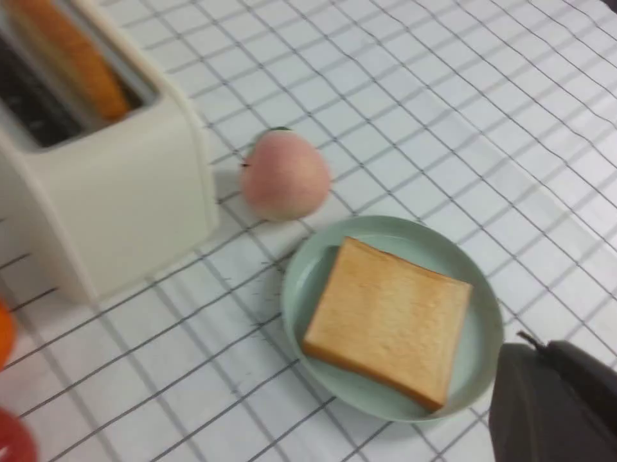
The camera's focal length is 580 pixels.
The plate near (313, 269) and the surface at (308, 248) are 1.9 centimeters apart.
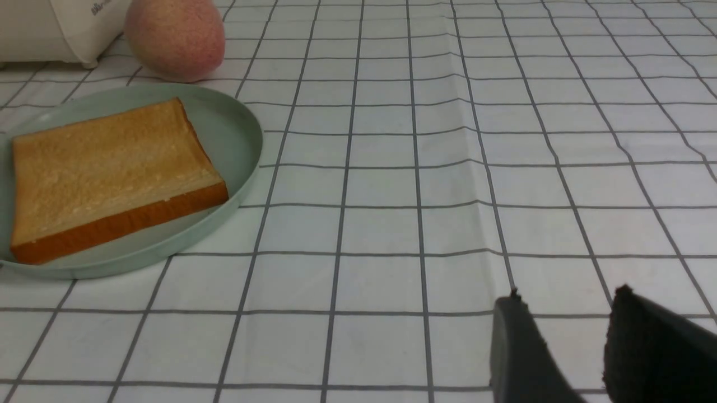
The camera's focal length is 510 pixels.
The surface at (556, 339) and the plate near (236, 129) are 25.2 centimeters apart.
